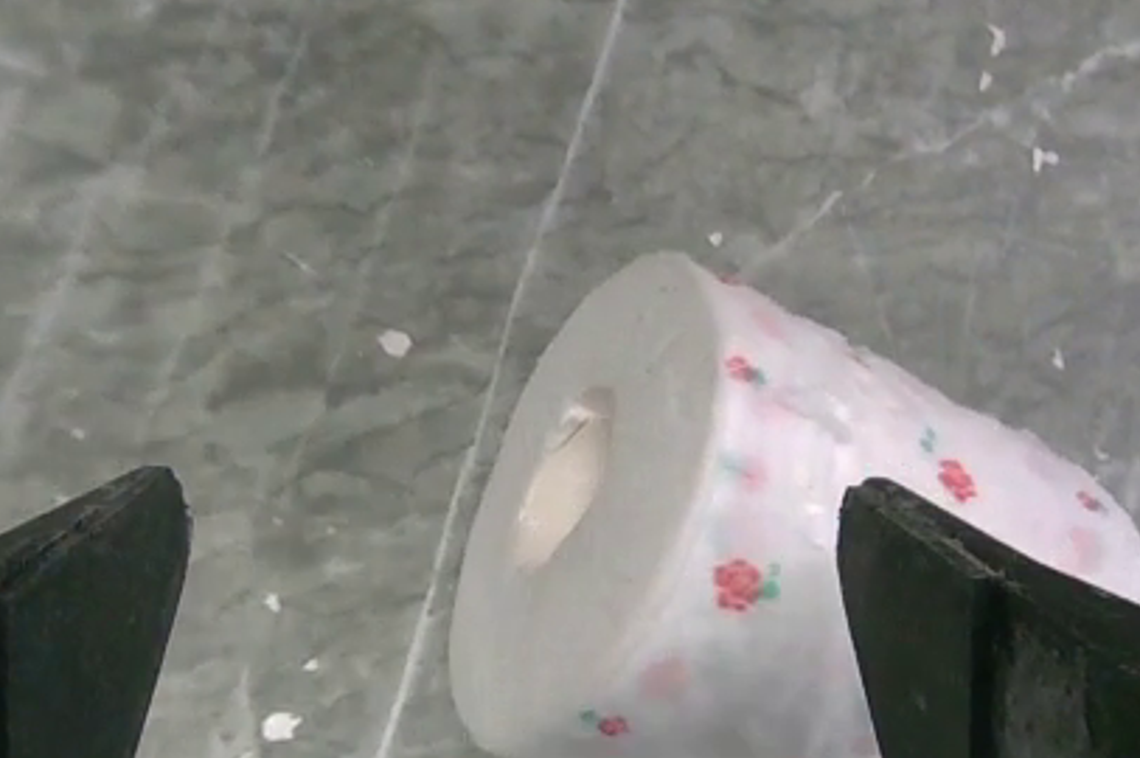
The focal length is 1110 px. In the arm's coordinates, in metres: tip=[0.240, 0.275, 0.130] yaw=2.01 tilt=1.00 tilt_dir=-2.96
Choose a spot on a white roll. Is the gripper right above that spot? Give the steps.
White roll: at (650, 613)
Going straight down, the gripper lands at: (347, 466)
Offset right in the picture ≈ 0.033 m
Offset up in the picture ≈ -0.023 m
Picture right, in the arm's axes = (cos(yaw), sin(yaw)) = (cos(2.01), sin(2.01)) = (-0.425, 0.905)
Picture up, in the arm's axes = (-sin(yaw), cos(yaw)) = (-0.905, -0.425)
Move = offset right * picture right + offset up * picture up = 0.033 * (-0.425, 0.905) + (-0.023) * (-0.905, -0.425) = (0.007, 0.040) m
Target = tip + move = (0.240, 0.275) + (0.007, 0.040) = (0.247, 0.315) m
Distance to move = sqrt(0.007^2 + 0.040^2) = 0.041 m
Lined up (within 0.02 m)? 0.041 >= 0.02, so no
